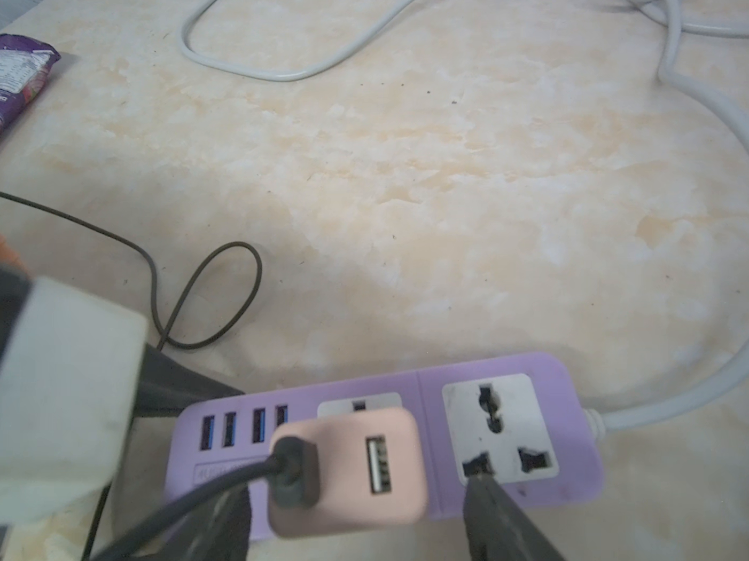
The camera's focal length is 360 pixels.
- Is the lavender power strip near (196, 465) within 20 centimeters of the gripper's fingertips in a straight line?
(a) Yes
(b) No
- a
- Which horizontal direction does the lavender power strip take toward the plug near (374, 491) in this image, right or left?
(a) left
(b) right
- b
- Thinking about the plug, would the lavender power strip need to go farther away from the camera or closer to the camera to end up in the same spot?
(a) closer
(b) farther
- a
